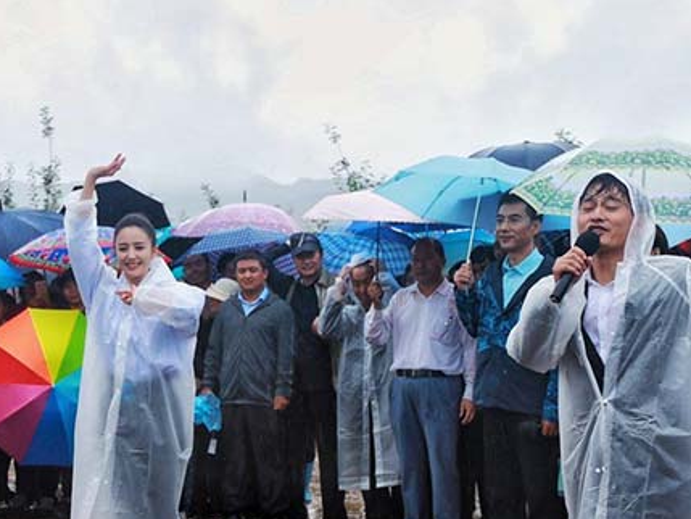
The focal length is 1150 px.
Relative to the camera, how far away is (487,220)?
713 centimetres

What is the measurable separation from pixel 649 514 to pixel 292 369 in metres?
4.46

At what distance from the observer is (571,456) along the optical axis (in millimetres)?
4012

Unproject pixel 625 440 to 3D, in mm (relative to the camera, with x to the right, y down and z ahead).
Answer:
(930, 601, 3820)

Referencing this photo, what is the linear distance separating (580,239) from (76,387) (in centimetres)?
465

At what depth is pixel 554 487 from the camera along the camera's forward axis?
238 inches

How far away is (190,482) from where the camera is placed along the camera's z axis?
28.2 ft

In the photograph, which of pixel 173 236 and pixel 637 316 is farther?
pixel 173 236

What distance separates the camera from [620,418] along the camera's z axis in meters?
3.84

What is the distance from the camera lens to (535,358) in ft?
13.2

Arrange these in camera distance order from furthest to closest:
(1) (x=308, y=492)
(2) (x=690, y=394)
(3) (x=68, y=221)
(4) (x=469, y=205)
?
(1) (x=308, y=492) → (4) (x=469, y=205) → (3) (x=68, y=221) → (2) (x=690, y=394)

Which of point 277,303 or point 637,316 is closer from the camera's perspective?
point 637,316

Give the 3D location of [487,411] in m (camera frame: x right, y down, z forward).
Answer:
(0.78, 0.84, 6.36)

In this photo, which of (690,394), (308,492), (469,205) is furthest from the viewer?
(308,492)

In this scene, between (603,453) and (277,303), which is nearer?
(603,453)

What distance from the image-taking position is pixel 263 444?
7977mm

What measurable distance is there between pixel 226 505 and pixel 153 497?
298cm

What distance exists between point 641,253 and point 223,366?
181 inches

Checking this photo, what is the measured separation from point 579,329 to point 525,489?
7.84 feet

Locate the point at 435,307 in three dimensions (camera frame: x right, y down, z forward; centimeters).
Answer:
(56, 30, 720)

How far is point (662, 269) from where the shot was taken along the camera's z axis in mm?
3951

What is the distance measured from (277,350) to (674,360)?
4.47 m

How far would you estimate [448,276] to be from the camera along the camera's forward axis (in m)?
7.81
